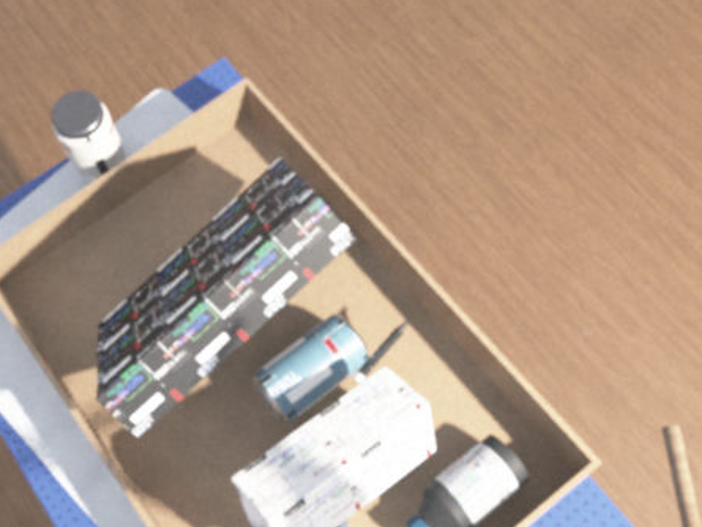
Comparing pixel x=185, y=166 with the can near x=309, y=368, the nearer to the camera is the can near x=309, y=368.
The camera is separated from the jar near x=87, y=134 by 108.5 centimeters.
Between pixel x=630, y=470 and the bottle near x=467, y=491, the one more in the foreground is the bottle near x=467, y=491.
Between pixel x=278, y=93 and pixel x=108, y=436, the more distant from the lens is pixel x=278, y=93.
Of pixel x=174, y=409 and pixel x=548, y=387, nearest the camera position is pixel x=174, y=409.
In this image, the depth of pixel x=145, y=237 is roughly 115.5 centimeters.
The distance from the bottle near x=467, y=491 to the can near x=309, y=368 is 20.4 centimeters.
